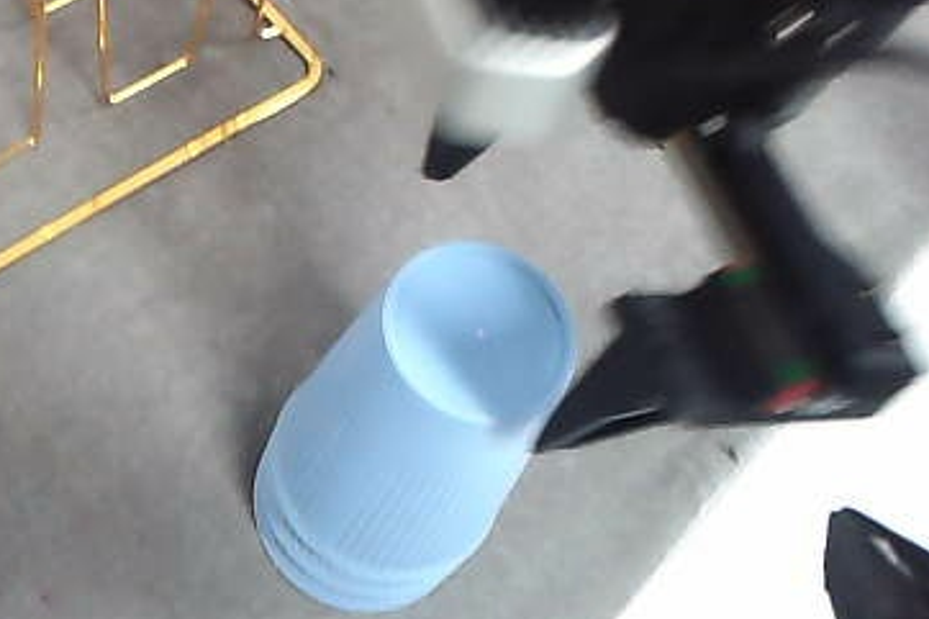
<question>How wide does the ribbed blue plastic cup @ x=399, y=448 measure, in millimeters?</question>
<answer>~70 mm.</answer>
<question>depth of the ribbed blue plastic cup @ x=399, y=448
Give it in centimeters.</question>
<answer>~32.9 cm.</answer>
